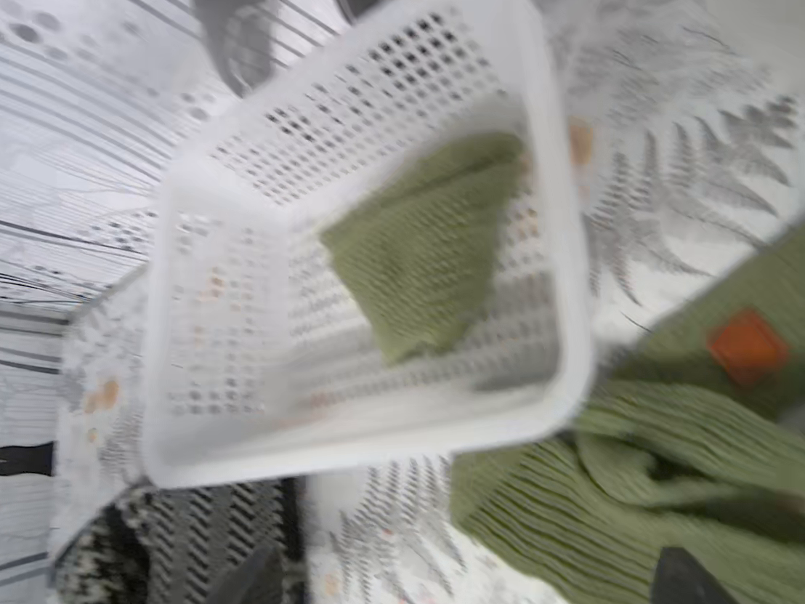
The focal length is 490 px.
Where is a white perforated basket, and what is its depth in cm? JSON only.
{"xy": [272, 392], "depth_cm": 45.0}
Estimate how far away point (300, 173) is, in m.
0.457
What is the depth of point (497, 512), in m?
0.320
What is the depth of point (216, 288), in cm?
44.0
